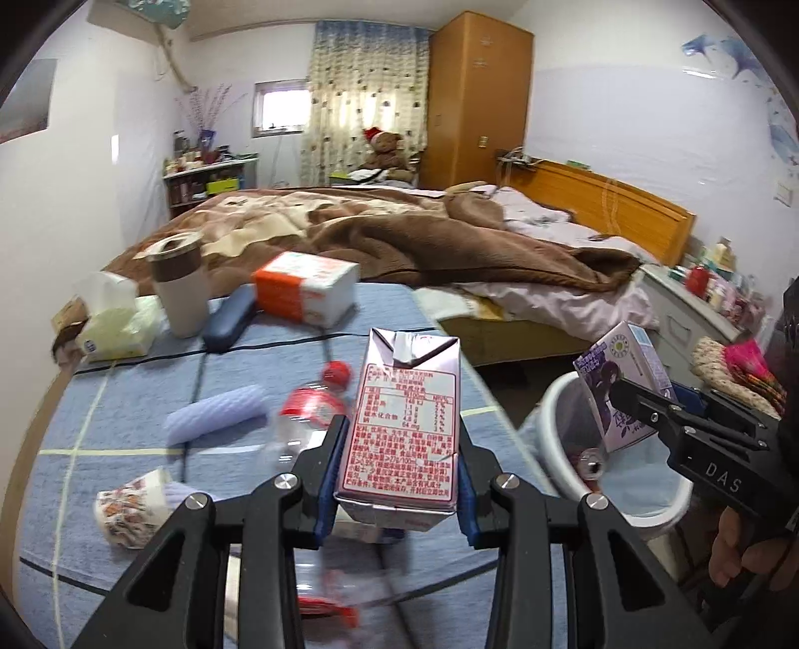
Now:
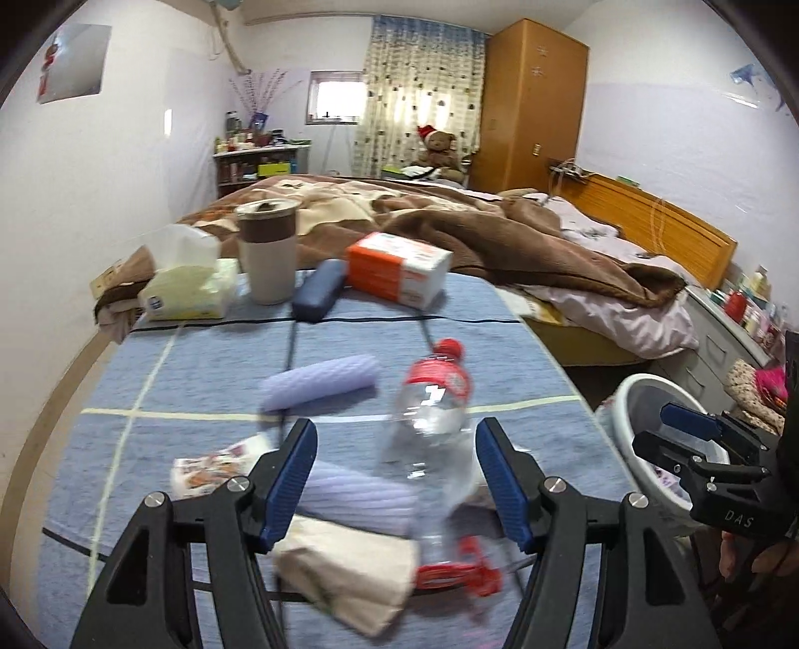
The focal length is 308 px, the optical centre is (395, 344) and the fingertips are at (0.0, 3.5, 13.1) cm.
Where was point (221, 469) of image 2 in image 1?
[127, 500]
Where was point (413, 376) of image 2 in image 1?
[285, 407]
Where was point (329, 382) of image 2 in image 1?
[219, 416]
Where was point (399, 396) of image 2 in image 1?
[283, 425]
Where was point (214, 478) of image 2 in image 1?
[123, 507]
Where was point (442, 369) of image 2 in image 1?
[312, 399]
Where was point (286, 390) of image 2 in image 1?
[183, 426]
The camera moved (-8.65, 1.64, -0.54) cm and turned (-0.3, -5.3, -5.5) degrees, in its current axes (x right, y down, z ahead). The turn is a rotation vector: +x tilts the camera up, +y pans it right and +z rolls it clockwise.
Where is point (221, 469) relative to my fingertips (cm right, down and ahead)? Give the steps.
Match in image 1: (127, 500)
Lens distortion: too large to triangulate
Estimated depth ≈ 16.8 cm
Right of the camera ≈ -11.5 cm
Down from the camera ≈ 8.3 cm
From the fingertips = (right, down, depth) - fingertips = (-11.5, 8.3, 16.8) - (0.0, 3.5, 13.1) = (-11.5, 4.8, 3.7) cm
Would closing now pinch that exact spot? no
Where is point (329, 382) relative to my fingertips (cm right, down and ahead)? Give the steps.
Match in image 1: (219, 416)
Lens distortion: too large to triangulate
Estimated depth ≈ 26.5 cm
Right of the camera = (x - centre x) * depth / focal length = (329 - 395) * 26.5 / 308 = -5.7 cm
Down from the camera = (y - centre y) * depth / focal length = (382 - 344) * 26.5 / 308 = 3.3 cm
From the fingertips = (right, down, depth) - fingertips = (-5.7, 3.3, 26.5) - (0.0, 3.5, 13.1) = (-5.7, -0.2, 13.4) cm
Would closing now pinch that exact spot? no
